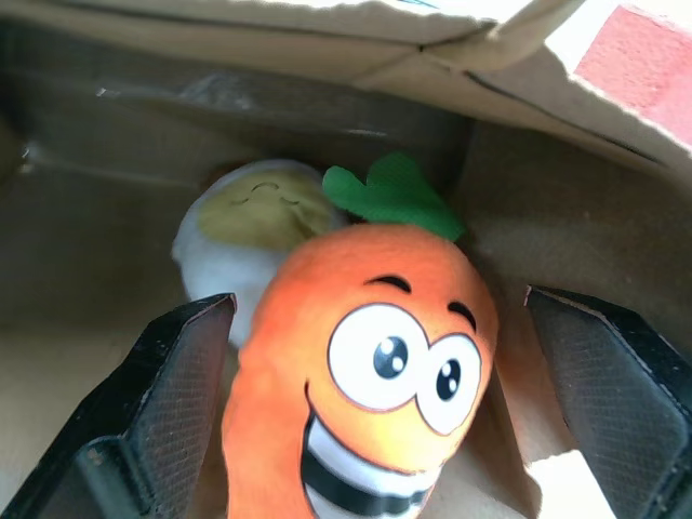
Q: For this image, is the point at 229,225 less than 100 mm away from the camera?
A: No
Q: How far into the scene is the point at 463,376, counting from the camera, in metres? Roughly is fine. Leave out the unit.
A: 0.10
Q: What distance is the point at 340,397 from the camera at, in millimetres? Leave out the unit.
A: 92
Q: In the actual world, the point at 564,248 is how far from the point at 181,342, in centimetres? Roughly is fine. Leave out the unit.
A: 9
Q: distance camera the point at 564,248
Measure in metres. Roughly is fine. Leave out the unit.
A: 0.11
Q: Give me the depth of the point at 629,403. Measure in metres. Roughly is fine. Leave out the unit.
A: 0.07
